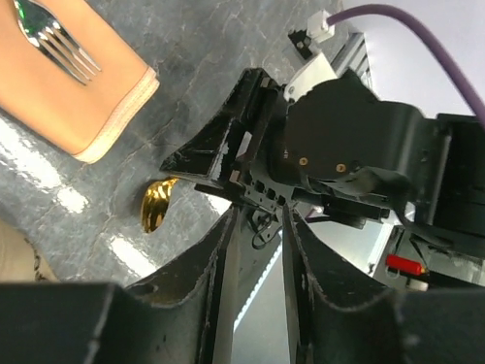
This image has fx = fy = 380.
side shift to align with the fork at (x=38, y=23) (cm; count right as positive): -14.1
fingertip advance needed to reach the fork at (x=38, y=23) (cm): 14.2
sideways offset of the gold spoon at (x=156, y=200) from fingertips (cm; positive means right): -9.6
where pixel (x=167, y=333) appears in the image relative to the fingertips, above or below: below
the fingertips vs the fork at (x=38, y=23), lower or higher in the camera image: lower
